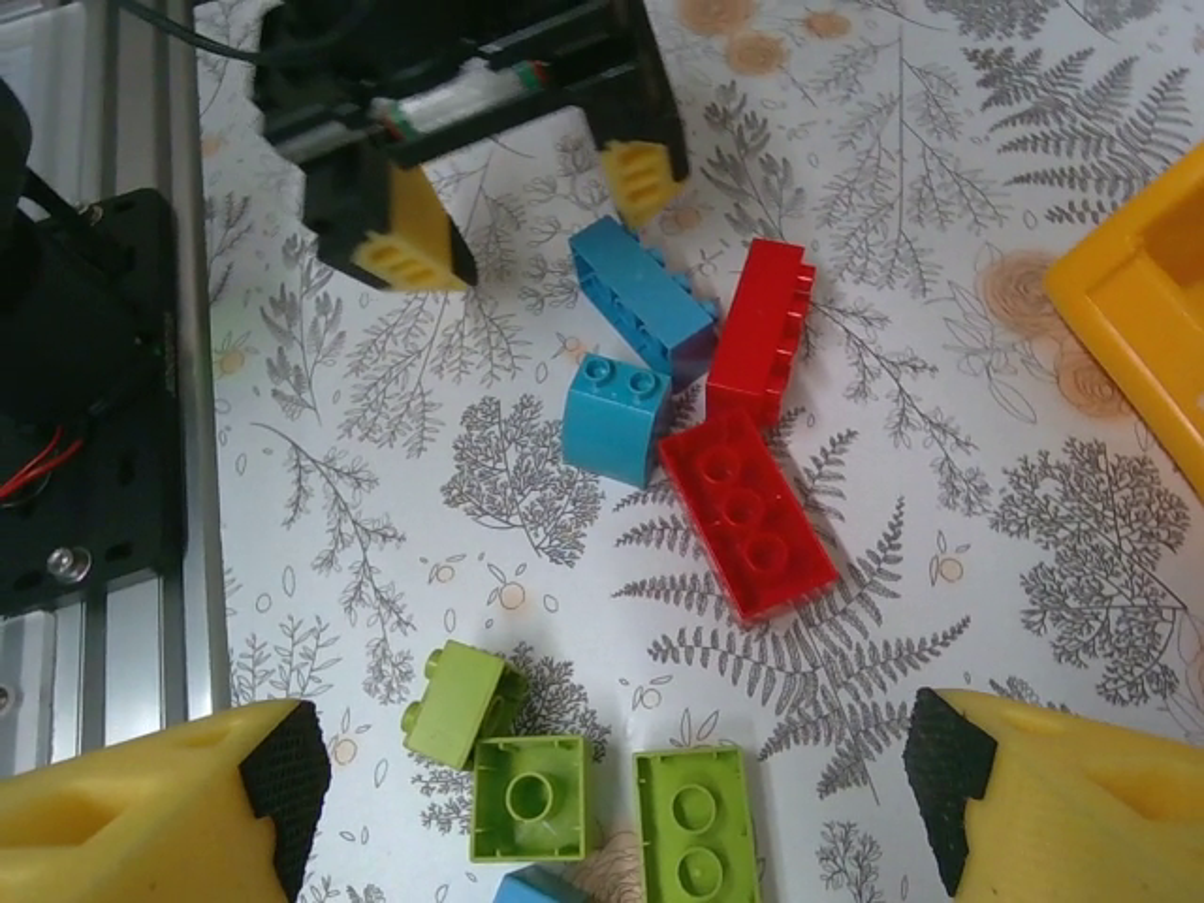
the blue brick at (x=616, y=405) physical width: 0.03 m.
